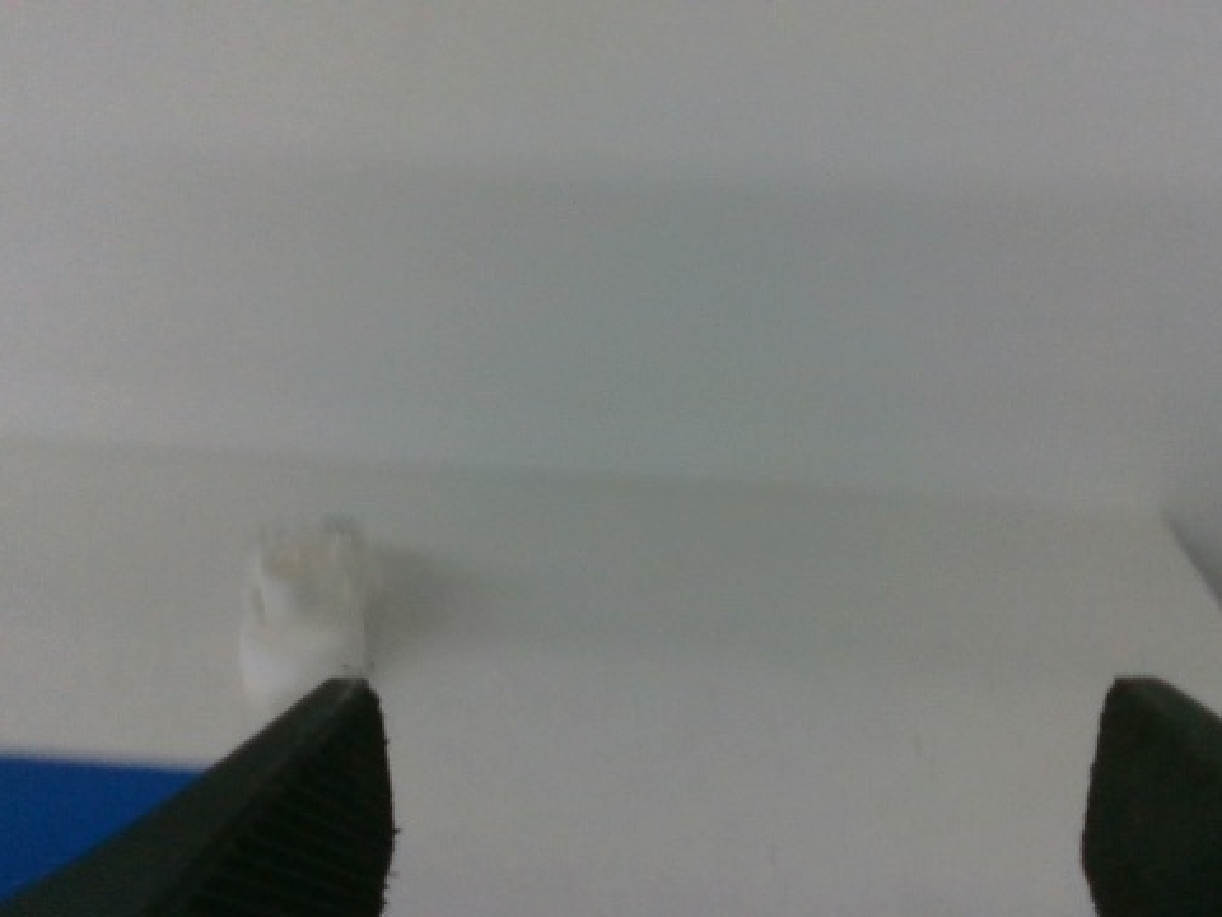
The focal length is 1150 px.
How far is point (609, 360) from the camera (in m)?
0.647
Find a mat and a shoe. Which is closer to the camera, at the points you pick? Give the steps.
Mat: pixel (19, 816), depth ≈ 38.8 cm
Shoe: pixel (304, 607), depth ≈ 46.8 cm
Comparison: 38.8 < 46.8
Closer: mat
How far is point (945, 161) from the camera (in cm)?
59.0
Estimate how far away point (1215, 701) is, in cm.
48.2
